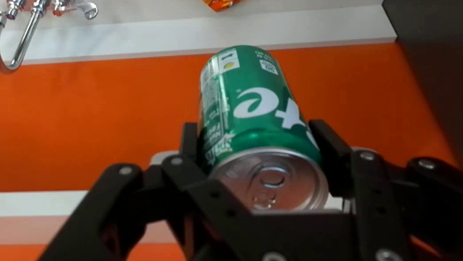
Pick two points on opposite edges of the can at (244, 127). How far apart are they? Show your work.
Physical span ≈ 4.9 cm
Edge pixels: (199, 127), (308, 127)
Apparent span = 308 - 199 = 109 px
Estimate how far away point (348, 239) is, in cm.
8.5
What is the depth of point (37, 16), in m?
0.65
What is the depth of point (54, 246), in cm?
8.4
